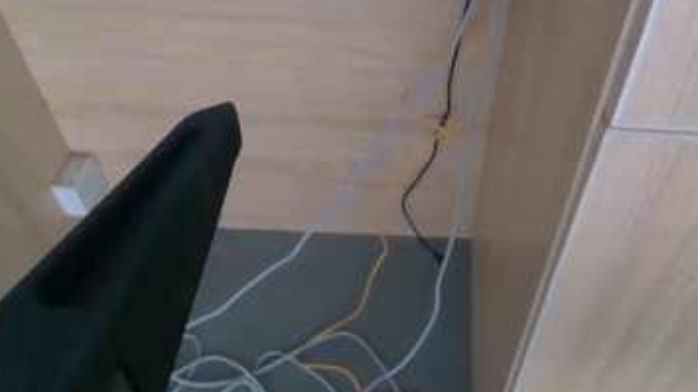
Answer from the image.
> Give me the range from the camera to the surface at x=697, y=391. In mm, please. Digits only.
698
> I'd like to know the distance between the surface at x=460, y=304 and the surface at x=653, y=314. In mm, please. Digits only.
635
> what depth is the surface at x=221, y=355 at
In mm, please. Digits only.
1204
> How far does the surface at x=616, y=361 lie from the point of view of this shot? In mm, please. Digits only.
657
